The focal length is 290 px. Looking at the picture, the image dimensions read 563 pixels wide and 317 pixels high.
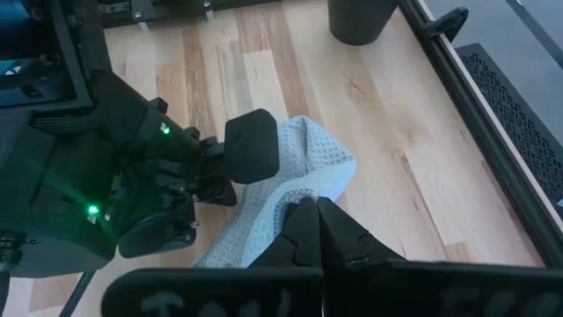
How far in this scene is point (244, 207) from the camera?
0.315m

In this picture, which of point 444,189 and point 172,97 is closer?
point 444,189

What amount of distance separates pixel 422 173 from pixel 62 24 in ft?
1.166

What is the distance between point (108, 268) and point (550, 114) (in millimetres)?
1861

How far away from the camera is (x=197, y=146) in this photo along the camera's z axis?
0.801 feet

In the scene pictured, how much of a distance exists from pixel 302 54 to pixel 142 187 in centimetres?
32.3

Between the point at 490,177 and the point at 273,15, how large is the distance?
0.393 meters

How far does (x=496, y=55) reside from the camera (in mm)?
1543

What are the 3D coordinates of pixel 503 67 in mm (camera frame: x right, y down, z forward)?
(1183, -496, 1509)

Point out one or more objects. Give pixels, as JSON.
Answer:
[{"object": "towel", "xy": [295, 195]}]

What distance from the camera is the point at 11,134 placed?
12.3 cm

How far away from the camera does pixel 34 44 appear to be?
0.421ft

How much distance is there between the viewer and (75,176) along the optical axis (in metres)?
0.139

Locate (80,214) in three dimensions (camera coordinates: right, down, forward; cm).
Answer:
(-9.7, 2.6, 13.6)

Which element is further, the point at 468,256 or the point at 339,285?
the point at 468,256

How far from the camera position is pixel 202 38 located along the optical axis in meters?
0.449

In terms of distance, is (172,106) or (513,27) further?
(513,27)

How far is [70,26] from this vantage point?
126mm
